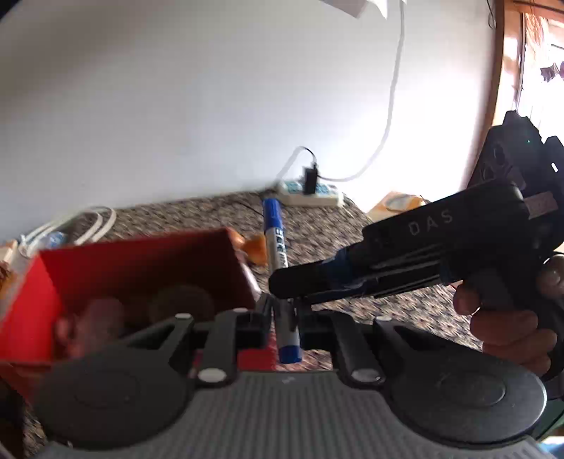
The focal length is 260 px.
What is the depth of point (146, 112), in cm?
52.9
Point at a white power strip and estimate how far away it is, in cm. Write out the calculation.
Position in the image: (290, 190)
Edges: (277, 192), (343, 195)
Apparent size = √((343 - 277)² + (195 - 192)²) = 66 px
Real size ≈ 17.9 cm
Distance from the camera = focal length · real size / apparent size = 260 · 17.9 / 66 = 70.5 cm
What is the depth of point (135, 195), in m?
0.617
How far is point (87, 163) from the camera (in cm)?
51.2
